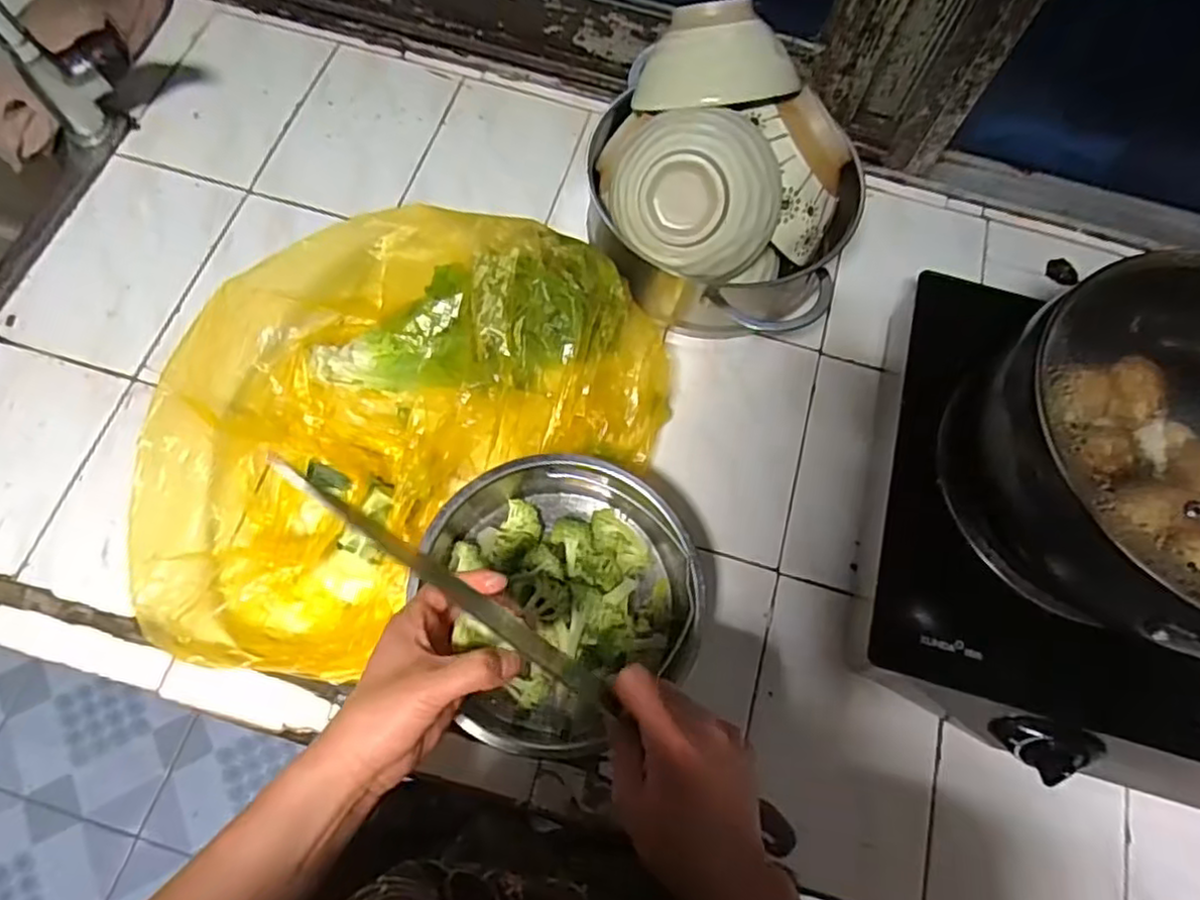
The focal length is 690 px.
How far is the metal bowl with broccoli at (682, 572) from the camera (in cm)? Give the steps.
Edge pixels: (562, 453), (562, 758)
True span ≈ 23.8 cm
Span in the image = 758 − 453 = 305 px
Depth = focal length × true span ÷ span in the image = 690 × 23.8 ÷ 305 = 53.8 cm
